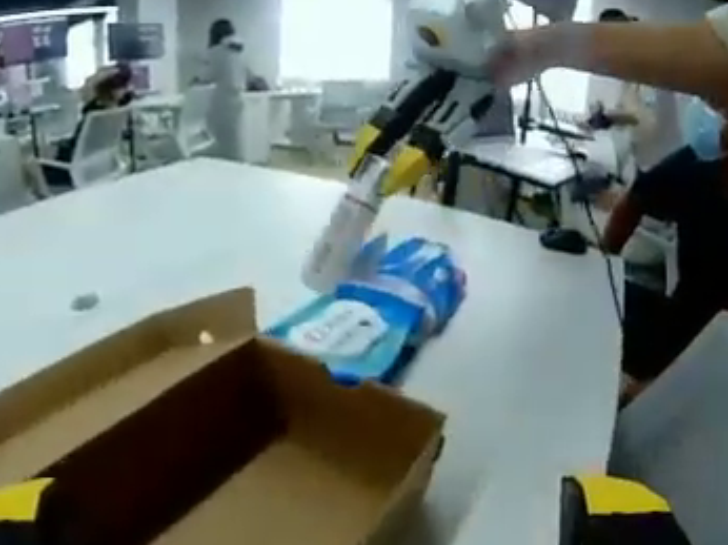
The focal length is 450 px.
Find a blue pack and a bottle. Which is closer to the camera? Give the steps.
Blue pack: at (402, 293), depth ≈ 48.6 cm
Bottle: at (346, 230), depth ≈ 35.8 cm
Compare the depths: 35.8 < 48.6
Closer to the camera: bottle
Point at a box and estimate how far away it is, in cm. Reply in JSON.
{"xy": [234, 482], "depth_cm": 30.4}
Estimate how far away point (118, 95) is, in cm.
229.0
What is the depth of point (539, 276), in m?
0.631
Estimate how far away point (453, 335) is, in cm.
48.6
